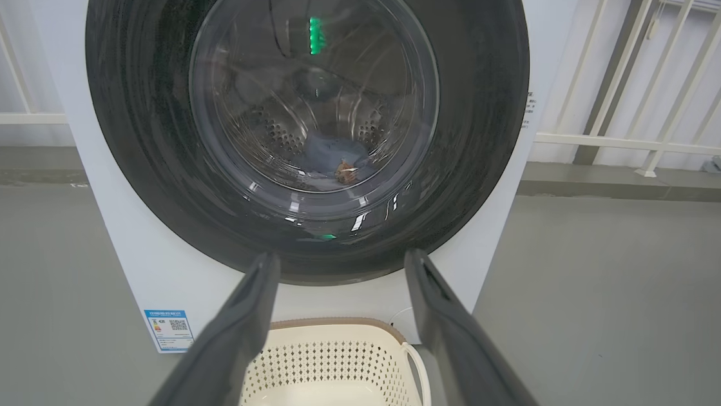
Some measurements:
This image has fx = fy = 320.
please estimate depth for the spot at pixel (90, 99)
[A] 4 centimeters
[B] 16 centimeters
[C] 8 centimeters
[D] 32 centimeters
[D]

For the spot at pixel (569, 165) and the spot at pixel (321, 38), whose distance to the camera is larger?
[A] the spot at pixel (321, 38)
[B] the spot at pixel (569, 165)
[B]

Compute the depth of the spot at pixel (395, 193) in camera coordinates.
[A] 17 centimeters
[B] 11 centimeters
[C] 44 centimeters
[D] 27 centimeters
[C]

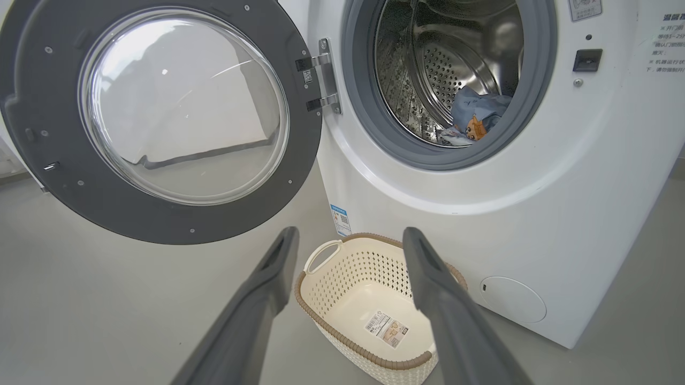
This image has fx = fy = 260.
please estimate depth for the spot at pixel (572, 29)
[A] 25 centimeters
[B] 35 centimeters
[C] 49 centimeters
[A]

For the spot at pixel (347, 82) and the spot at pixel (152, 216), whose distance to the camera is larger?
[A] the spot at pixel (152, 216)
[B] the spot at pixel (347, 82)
[B]

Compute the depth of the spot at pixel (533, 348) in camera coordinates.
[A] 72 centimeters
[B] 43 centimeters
[B]

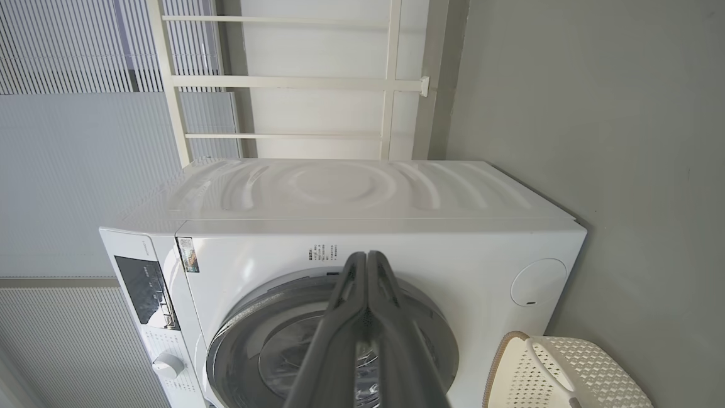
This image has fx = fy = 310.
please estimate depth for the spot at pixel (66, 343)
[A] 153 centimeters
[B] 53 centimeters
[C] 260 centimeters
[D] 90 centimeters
[A]

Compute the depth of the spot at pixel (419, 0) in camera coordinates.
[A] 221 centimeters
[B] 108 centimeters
[B]

